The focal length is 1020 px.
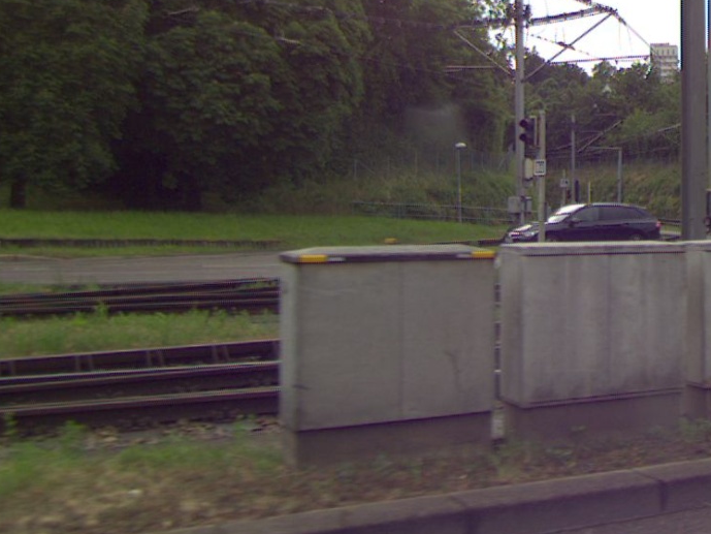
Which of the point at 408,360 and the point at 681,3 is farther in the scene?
the point at 681,3

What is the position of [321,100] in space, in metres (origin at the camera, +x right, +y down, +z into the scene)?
(-1.21, -6.19, 40.29)

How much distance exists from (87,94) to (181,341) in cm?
2505

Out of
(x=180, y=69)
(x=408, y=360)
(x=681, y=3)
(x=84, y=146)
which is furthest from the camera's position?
(x=180, y=69)

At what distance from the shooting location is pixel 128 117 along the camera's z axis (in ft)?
137

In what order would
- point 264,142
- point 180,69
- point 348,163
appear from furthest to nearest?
1. point 348,163
2. point 264,142
3. point 180,69

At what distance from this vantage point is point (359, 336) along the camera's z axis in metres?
5.34

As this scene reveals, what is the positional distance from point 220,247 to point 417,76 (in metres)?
30.9

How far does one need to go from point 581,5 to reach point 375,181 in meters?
23.9

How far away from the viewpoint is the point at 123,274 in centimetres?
1968

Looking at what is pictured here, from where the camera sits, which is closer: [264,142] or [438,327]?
[438,327]

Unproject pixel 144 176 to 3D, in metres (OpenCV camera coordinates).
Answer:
(-9.38, -4.11, 50.25)

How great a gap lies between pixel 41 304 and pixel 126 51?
20793 millimetres

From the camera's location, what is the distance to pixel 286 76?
38265mm

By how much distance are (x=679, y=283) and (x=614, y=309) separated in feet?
1.84

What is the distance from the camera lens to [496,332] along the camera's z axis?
585 cm

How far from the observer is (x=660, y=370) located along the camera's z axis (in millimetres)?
5891

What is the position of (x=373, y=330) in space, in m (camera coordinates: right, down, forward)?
(0.11, 0.31, 5.37)

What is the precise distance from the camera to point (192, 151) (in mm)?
39106

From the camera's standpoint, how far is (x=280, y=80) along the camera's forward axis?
3866 centimetres

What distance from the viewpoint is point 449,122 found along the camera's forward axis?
206 feet

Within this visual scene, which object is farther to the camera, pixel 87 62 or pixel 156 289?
pixel 87 62

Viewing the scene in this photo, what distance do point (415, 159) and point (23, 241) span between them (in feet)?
111
